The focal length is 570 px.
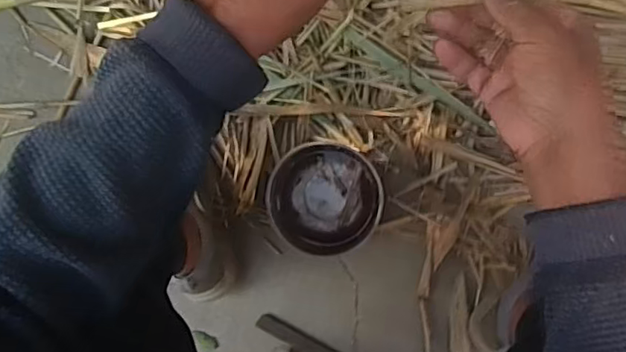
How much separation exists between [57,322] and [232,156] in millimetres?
576

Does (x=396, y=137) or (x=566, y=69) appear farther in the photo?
(x=396, y=137)

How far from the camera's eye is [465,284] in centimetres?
84.4

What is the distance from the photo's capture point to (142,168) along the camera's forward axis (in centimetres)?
31.1

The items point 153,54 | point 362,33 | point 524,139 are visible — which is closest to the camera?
point 153,54

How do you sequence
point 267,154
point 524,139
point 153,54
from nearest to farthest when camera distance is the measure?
1. point 153,54
2. point 524,139
3. point 267,154

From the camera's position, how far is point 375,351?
2.856 feet

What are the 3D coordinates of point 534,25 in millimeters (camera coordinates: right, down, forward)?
(132, -90, 340)

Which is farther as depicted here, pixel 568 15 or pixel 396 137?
pixel 396 137

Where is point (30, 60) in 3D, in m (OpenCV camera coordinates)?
(-0.454, -0.185, 0.916)

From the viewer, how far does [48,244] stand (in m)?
0.300

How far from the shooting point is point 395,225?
2.818 ft

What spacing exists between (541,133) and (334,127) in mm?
516

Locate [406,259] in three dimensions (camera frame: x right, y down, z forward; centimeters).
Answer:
(14.1, 12.5, 86.0)

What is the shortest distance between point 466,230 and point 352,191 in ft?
0.574

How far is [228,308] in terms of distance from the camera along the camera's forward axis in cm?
89.9

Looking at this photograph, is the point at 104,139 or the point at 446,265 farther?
the point at 446,265

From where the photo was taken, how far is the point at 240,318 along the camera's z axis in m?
0.896

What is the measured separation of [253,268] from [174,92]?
0.621m

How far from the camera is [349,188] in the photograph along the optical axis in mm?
837

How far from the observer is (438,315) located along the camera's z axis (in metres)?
0.854

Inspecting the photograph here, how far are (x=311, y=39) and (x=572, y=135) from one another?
52.8 cm

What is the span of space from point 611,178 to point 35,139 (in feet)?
1.063
